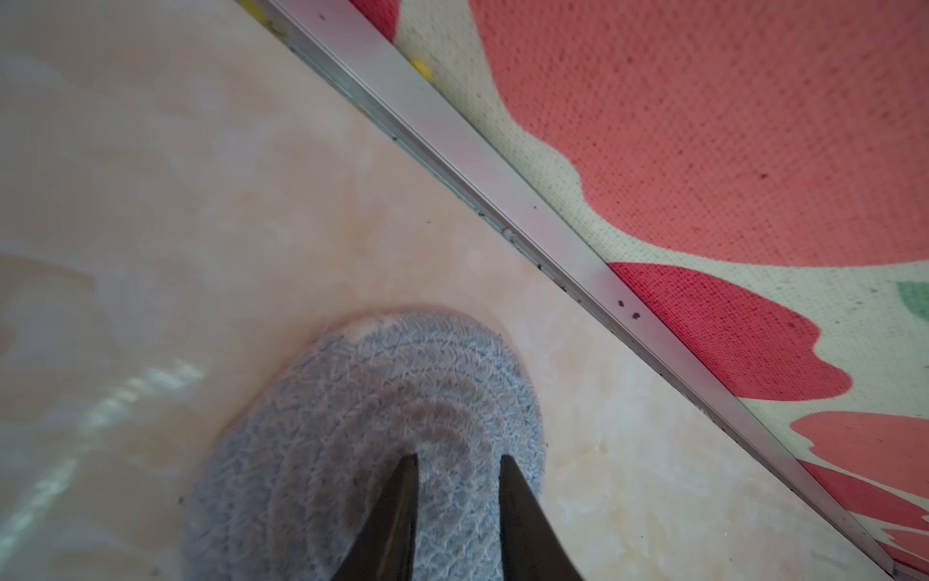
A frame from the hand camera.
Q: Should someone push the metal strip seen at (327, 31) leftward, as the camera sees it, to bring it within the gripper's reach?
A: no
Q: Should an alarm that triggers when the metal strip is right of the gripper in the camera view stay silent?
A: yes
